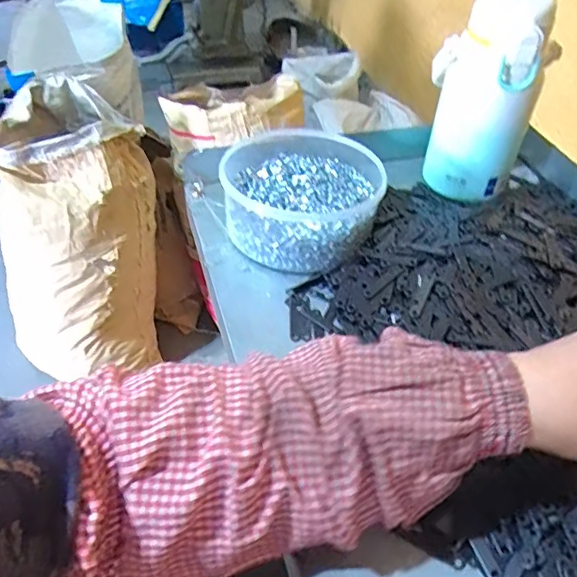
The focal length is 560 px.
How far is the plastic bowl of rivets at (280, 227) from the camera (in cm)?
54.7
